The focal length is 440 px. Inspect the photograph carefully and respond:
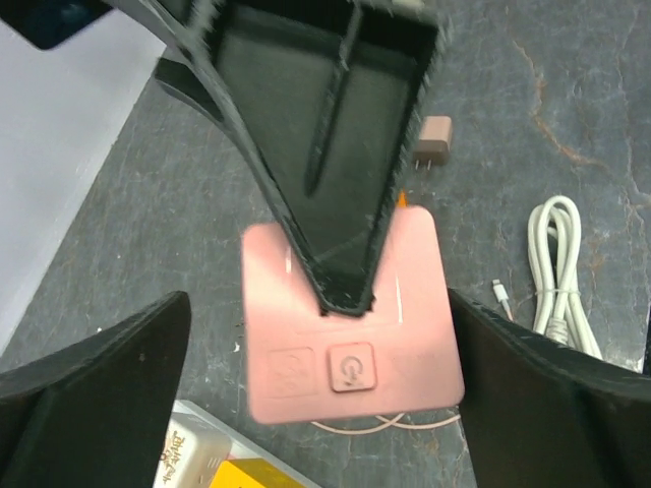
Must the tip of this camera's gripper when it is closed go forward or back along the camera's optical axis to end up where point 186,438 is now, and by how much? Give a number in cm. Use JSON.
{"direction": "forward", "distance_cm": 19.7}

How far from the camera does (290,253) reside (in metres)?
0.13

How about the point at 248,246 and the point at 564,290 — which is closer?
the point at 248,246

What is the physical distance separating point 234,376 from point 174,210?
0.794 feet

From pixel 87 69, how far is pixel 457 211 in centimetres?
58.0

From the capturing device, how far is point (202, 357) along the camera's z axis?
18.61 inches

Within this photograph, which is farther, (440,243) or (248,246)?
(440,243)

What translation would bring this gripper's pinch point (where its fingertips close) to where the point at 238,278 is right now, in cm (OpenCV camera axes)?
(-9.5, 2.0, 34.8)

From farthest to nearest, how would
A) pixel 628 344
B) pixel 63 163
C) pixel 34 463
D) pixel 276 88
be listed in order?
pixel 63 163
pixel 628 344
pixel 276 88
pixel 34 463

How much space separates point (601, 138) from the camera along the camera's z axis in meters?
0.41

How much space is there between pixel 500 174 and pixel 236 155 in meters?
0.33

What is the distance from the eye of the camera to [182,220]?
56.4 centimetres

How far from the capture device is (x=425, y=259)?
13.0 centimetres

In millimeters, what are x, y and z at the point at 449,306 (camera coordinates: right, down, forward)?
(35, 18, 126)

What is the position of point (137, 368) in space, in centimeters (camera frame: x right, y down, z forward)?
(-4.5, 3.0, 10.5)

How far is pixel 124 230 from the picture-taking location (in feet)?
1.95

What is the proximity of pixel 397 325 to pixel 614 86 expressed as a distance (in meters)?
0.44

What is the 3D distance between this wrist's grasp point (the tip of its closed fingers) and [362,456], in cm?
28.6

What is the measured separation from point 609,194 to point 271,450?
1.268ft

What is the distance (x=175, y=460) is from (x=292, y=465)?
0.353 ft

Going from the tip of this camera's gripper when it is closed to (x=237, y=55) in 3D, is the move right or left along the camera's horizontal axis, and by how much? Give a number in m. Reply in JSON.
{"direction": "left", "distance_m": 0.020}

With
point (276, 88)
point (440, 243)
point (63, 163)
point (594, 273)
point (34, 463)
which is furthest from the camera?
point (63, 163)

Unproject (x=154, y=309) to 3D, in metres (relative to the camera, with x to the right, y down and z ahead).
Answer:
(-0.048, 0.018, 0.123)

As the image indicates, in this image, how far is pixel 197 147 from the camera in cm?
60.6

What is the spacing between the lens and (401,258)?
0.13 metres

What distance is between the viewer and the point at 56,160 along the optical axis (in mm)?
634
